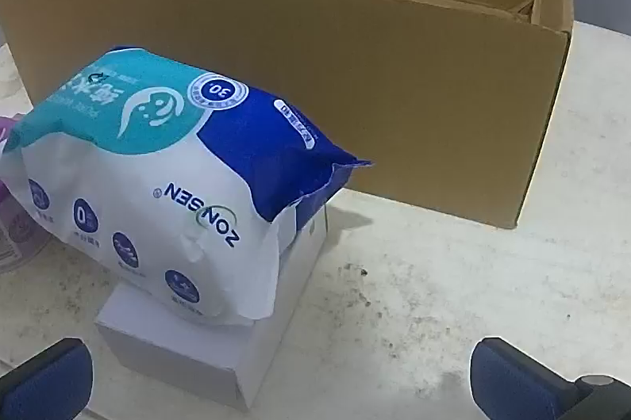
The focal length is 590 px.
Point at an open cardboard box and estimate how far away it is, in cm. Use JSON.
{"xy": [289, 74], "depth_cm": 26.3}
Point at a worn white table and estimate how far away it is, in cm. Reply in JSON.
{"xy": [606, 265], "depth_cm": 24.0}
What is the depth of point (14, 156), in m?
0.211
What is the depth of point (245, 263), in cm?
18.2
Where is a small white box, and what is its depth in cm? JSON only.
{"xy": [201, 360], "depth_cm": 19.7}
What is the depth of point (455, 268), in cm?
24.8
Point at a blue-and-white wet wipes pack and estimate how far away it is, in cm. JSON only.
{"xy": [170, 177], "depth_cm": 18.1}
